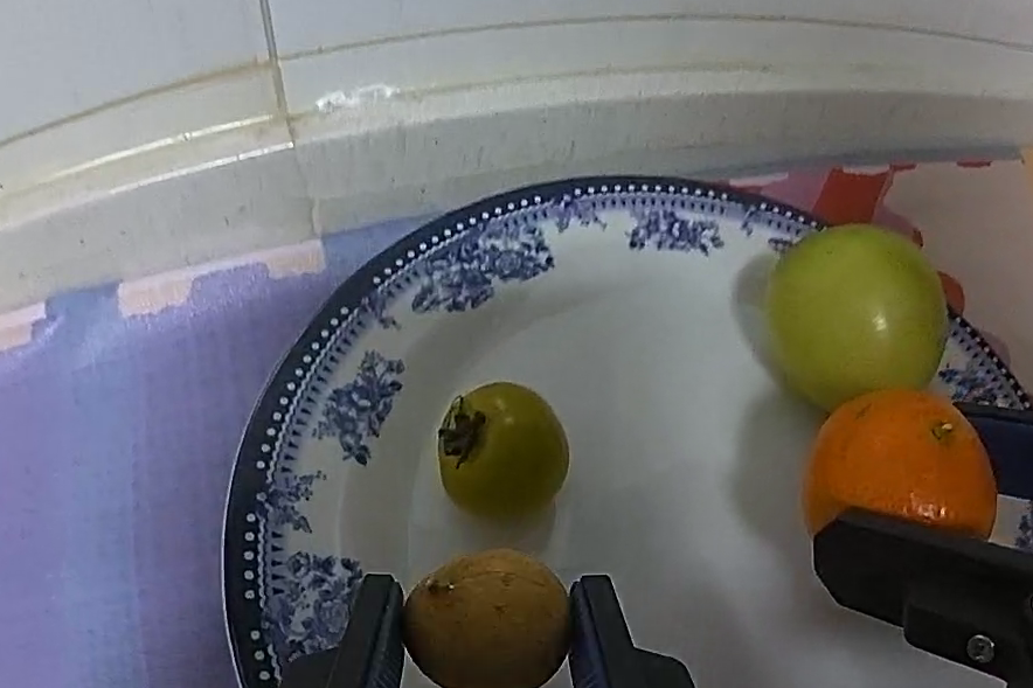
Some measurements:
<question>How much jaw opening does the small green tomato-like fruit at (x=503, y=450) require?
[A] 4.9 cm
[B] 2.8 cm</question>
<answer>[B]</answer>
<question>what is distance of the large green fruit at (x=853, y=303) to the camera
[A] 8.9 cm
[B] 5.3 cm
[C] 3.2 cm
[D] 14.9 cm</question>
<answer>[D]</answer>
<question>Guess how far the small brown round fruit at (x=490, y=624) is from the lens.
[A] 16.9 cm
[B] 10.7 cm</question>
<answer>[B]</answer>
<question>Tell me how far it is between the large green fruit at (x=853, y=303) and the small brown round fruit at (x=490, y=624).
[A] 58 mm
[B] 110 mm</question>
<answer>[B]</answer>
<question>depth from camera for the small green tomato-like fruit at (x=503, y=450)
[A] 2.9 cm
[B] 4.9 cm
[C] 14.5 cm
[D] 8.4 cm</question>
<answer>[C]</answer>
